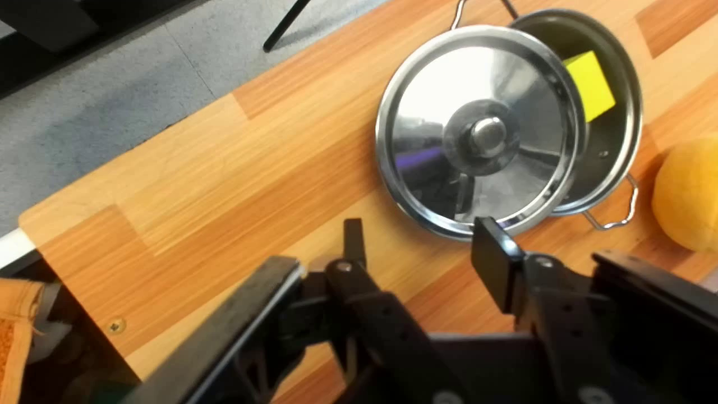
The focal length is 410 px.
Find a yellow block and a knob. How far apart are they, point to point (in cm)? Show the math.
Yellow block: pixel (594, 86), depth ≈ 20.4 cm
Knob: pixel (488, 134), depth ≈ 19.0 cm
Offset in the image plane ≈ 6.2 cm
Depth offset = 20.4 - 19.0 = 1.4 cm
Straight-line distance = √(offset in the image plane² + depth offset²) = √(6.2² + 1.4²) = 6.4 cm
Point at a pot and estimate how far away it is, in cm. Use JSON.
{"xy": [627, 95], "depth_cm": 20.8}
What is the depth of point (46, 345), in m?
0.23
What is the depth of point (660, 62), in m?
0.25
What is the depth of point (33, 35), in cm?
57.0
